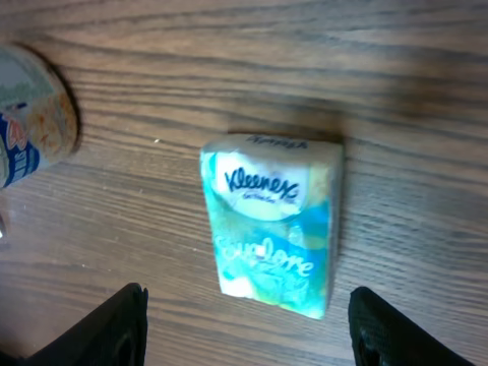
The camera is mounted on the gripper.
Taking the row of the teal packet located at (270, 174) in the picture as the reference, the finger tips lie below it.
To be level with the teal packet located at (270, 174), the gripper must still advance 38 mm.
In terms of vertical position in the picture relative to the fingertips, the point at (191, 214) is further up.
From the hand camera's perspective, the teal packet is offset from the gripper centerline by 24 mm up.
